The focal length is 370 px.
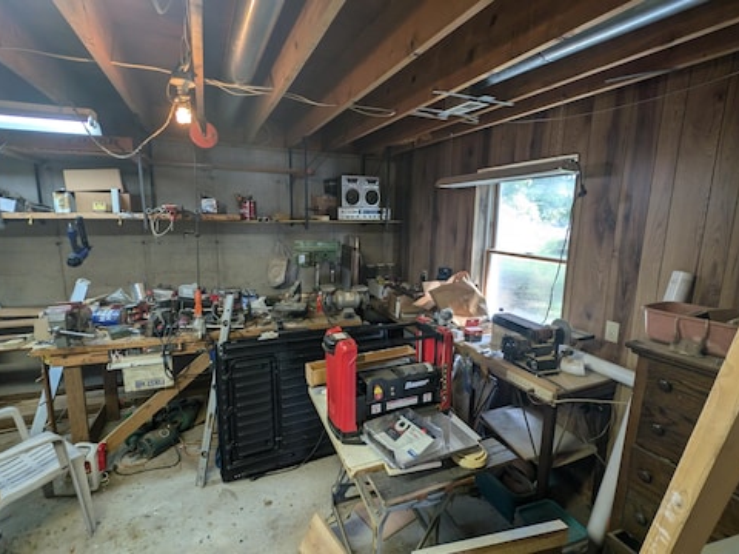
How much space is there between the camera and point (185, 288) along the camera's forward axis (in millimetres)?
3025

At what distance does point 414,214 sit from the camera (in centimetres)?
387

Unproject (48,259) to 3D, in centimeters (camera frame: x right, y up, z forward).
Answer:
(-273, 15, 322)

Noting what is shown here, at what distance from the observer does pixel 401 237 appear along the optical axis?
4175mm

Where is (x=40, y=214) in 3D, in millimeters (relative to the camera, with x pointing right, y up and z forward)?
(-2359, 448, 2721)

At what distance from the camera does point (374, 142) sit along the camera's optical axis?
3.54m

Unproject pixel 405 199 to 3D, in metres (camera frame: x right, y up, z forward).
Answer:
(0.40, 0.85, 4.01)

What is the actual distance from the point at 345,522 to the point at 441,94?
2338mm

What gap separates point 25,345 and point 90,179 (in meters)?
1.29

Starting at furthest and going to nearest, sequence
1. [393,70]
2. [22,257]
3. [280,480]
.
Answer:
[22,257], [280,480], [393,70]

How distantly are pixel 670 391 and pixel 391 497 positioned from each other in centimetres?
109

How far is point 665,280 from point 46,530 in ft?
11.4

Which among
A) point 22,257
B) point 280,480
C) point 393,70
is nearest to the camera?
point 393,70

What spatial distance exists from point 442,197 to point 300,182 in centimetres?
149

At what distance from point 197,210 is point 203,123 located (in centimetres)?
124

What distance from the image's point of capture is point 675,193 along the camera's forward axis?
1.71 metres

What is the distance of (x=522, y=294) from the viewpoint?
2.72 m

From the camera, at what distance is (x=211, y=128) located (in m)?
2.43

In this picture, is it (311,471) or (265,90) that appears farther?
(311,471)

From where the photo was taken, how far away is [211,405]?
7.73 feet

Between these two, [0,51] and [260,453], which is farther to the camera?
[260,453]

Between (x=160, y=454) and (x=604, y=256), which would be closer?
(x=604, y=256)

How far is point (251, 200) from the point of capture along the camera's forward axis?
133 inches
